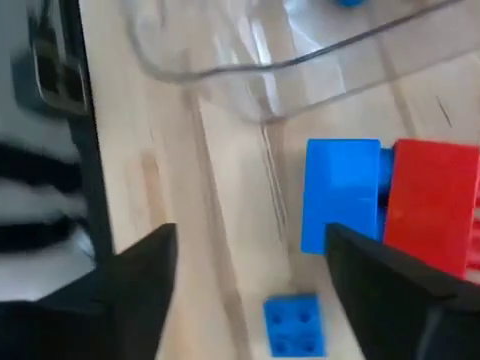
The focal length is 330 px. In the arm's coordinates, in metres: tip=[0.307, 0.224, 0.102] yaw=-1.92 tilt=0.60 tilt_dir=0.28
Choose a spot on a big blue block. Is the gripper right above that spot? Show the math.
Big blue block: at (341, 195)
Spot straight below the gripper: (296, 230)
Offset right in the image ≈ 0.025 m
Offset up in the image ≈ 0.019 m
Image right, in the arm's axes = (cos(yaw), sin(yaw)) = (cos(-1.92), sin(-1.92)) = (-0.342, -0.940)
Image up, in the arm's axes = (-sin(yaw), cos(yaw)) = (0.940, -0.342)
Move = offset right × image right + offset up × image up = 0.025 × (-0.342, -0.940) + 0.019 × (0.940, -0.342) = (0.009, -0.030) m
Target = tip + move = (0.307, 0.224) + (0.009, -0.030) = (0.316, 0.194) m
Distance to move = √(0.009² + (-0.030)²) = 0.031 m
Lined up (within 0.02 m)? 0.031 ≥ 0.02, so no
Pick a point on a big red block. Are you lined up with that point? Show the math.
Big red block: at (434, 204)
Spot straight below the gripper: (296, 230)
Offset right in the image ≈ 0.068 m
Offset up in the image ≈ 0.013 m
Image right, in the arm's axes = (cos(yaw), sin(yaw)) = (cos(-1.92), sin(-1.92)) = (-0.342, -0.940)
Image up, in the arm's axes = (-sin(yaw), cos(yaw)) = (0.940, -0.342)
Move = offset right × image right + offset up × image up = 0.068 × (-0.342, -0.940) + 0.013 × (0.940, -0.342) = (-0.011, -0.068) m
Target = tip + move = (0.307, 0.224) + (-0.011, -0.068) = (0.296, 0.156) m
Distance to move = √((-0.011)² + (-0.068)²) = 0.069 m
Lined up (within 0.02 m)? 0.069 ≥ 0.02, so no
